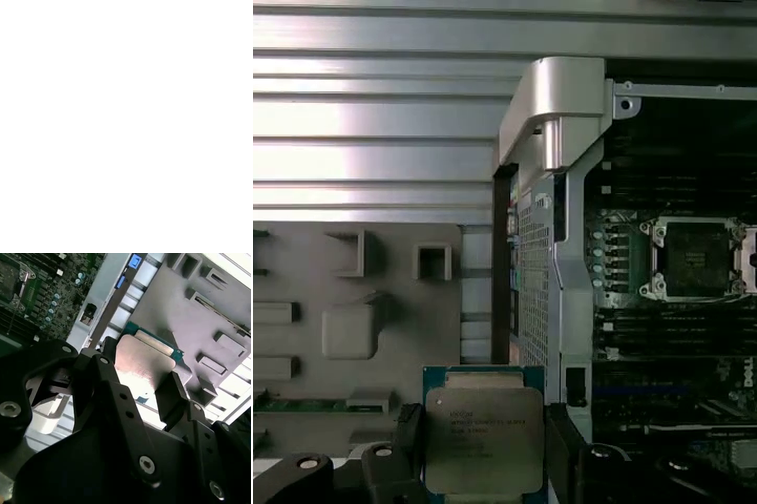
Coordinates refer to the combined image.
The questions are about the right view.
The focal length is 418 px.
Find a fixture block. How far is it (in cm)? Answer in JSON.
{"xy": [334, 336], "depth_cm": 22.8}
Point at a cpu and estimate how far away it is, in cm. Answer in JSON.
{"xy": [485, 432], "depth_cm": 14.9}
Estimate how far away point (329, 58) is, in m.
0.375
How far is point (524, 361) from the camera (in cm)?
30.1
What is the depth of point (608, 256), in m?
0.362
